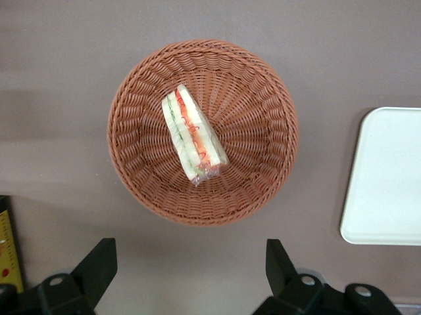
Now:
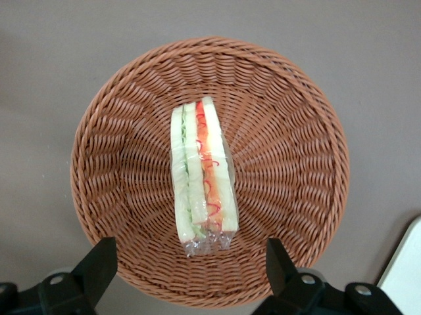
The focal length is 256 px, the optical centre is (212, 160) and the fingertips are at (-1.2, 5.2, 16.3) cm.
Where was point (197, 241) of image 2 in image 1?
[198, 176]
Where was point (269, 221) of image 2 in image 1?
[255, 154]
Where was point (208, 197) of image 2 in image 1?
[198, 149]
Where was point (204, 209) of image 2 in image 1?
[197, 157]
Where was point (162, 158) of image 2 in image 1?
[167, 136]
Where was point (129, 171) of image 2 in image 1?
[149, 152]
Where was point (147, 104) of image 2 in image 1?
[143, 103]
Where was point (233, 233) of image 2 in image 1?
[218, 166]
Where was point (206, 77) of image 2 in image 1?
[175, 70]
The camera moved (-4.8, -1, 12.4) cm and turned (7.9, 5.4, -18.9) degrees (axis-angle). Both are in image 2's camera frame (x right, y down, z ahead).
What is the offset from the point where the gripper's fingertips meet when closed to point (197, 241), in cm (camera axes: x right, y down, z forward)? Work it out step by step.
In image 1: (198, 176)
Lens distortion: small
With the camera's turn undone = (198, 176) rotated by (-7.9, -5.4, 18.9) degrees = (163, 202)
Parallax in y = 202 - 241 = -39 px
Pixels from centre = 202 - 160 = 42 px
Depth = (focal length * move down - pixels from centre * move ahead) / parallax = (256 * (-1) - 42 * 12.4) / (-39) = (-256 - 520.8) / (-39) = -776.8 / (-39) = 19.9 cm
Right of the camera = (x - centre x) * depth / focal length = (197 - 212) * 19.9 / 256 = -1.2 cm
Down from the camera = (y - centre y) * depth / focal length = (241 - 160) * 19.9 / 256 = 6.3 cm
From the fingertips = (right, down, depth) - fingertips = (-1.2, 6.3, 19.9) - (-1.2, 5.2, 16.3) = (0.0, 1.1, 3.6) cm
If I closed now, would that point be between the fingertips? no
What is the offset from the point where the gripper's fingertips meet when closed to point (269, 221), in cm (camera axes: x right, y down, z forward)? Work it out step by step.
In image 1: (255, 154)
Lens distortion: small
With the camera's turn undone = (255, 154) rotated by (-7.9, -5.4, 18.9) degrees = (225, 199)
Parallax in x = 225 - 269 = -44 px
Pixels from centre = 225 - 212 = 13 px
Depth = (focal length * move right - pixels from centre * move ahead) / parallax = (256 * (-4.8) - 13 * 12.4) / (-44) = (-1228.8 - 161.2) / (-44) = -1390 / (-44) = 31.6 cm
Right of the camera = (x - centre x) * depth / focal length = (269 - 212) * 31.6 / 256 = 7.0 cm
Down from the camera = (y - centre y) * depth / focal length = (221 - 160) * 31.6 / 256 = 7.5 cm
From the fingertips = (right, down, depth) - fingertips = (7.0, 7.5, 31.6) - (-1.2, 5.2, 16.3) = (8.2, 2.3, 15.3) cm
If I closed now, would that point be between the fingertips? no
